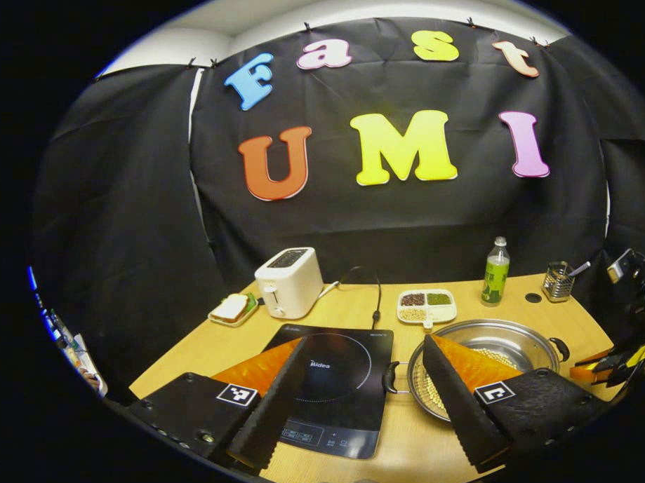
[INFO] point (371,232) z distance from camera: 73.3 centimetres.
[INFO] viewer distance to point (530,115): 38.7 centimetres.
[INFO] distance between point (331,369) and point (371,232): 52.0 centimetres.
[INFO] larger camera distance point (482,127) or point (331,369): Point (482,127).
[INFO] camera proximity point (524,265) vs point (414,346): Point (414,346).
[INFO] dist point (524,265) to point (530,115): 65.2 centimetres.
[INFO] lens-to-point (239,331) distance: 53.5 centimetres.
